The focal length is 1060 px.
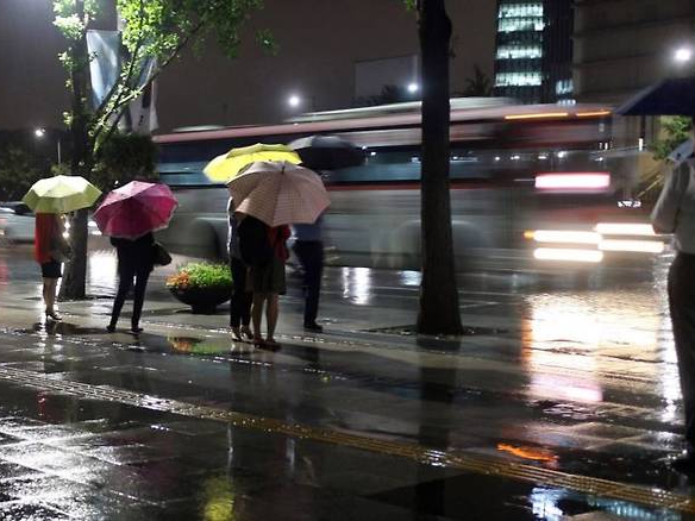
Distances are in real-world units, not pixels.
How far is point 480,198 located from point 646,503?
1754 cm

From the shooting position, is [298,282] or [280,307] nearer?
[280,307]

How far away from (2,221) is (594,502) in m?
37.6

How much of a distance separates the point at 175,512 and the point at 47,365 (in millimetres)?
5422

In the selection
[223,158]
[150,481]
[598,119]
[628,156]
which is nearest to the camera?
[150,481]

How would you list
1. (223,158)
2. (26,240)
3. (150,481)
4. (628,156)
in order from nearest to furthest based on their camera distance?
(150,481) → (223,158) → (628,156) → (26,240)

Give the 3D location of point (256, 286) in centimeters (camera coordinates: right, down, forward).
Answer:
(-96, 27, 1117)

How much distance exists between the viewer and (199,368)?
33.4 ft

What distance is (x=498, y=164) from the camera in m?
22.7

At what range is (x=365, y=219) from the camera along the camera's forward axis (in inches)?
984

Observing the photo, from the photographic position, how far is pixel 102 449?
685 centimetres

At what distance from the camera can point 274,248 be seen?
11.2 metres

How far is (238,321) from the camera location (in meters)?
12.1

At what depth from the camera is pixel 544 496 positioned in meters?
5.70

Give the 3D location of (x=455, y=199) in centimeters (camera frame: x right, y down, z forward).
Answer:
(236, -134, 2321)

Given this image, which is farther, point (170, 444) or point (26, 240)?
point (26, 240)

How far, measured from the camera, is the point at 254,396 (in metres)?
8.71

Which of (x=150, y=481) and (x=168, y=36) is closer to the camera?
(x=150, y=481)

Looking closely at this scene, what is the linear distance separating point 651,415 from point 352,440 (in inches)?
94.2

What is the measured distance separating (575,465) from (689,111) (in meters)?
2.25

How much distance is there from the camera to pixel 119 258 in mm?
13137

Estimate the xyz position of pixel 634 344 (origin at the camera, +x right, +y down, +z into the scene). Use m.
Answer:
(3.30, 0.96, 12.12)

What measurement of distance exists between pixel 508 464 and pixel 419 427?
1.22 m
